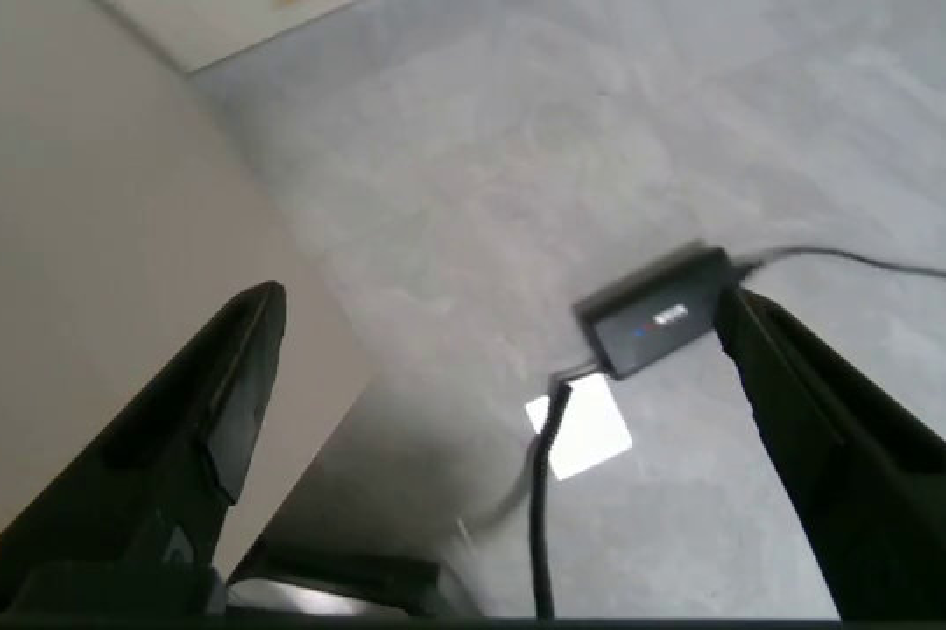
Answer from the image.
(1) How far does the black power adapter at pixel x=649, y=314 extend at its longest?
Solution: 0.210 metres
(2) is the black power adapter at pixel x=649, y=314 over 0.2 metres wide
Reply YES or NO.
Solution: NO
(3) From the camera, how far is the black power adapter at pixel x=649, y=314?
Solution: 0.720 metres
